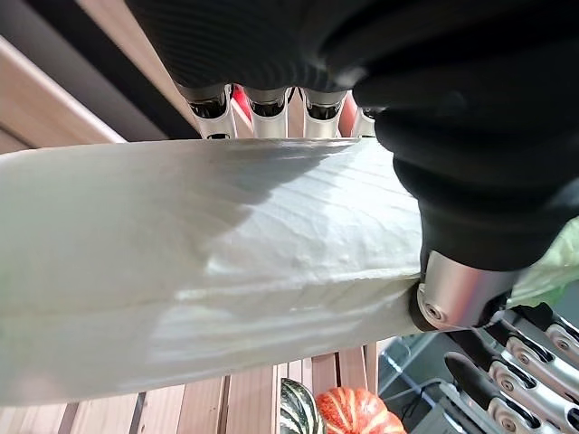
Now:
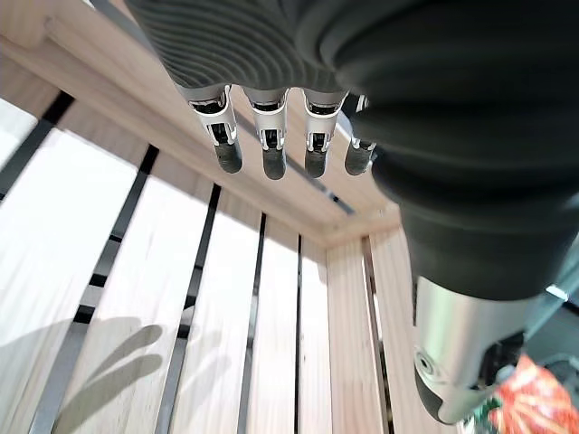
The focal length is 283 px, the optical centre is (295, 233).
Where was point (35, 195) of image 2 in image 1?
out of view
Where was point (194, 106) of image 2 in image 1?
on the gripper
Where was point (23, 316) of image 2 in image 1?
out of view
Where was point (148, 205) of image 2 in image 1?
out of view
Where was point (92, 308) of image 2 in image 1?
out of view
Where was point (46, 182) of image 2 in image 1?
out of view
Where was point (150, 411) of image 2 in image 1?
out of view
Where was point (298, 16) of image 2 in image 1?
on the gripper
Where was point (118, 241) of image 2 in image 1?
out of view
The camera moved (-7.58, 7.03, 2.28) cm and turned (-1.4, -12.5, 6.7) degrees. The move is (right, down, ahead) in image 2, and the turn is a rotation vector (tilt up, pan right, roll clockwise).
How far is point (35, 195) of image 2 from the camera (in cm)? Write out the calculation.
In image 1: out of view, so can't triangulate
Estimated depth ≈ 19.5 cm
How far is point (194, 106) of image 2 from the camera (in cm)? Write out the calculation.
In image 1: it moves with the camera, so can't triangulate
Estimated depth ≈ 11.7 cm
